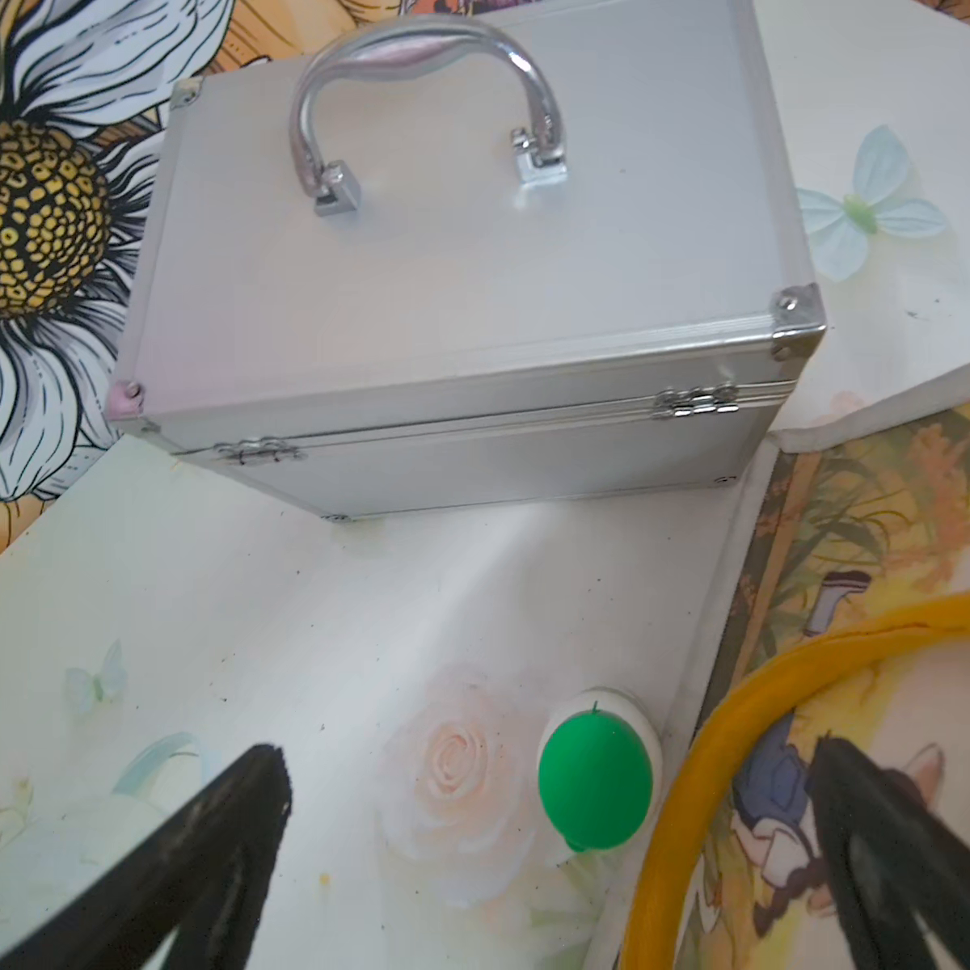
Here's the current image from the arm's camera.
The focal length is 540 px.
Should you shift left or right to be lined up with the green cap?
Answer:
Hmm, right.
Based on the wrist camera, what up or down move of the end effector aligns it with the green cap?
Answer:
Just 0.093 m down.
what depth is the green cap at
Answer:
It's 0.190 m away.
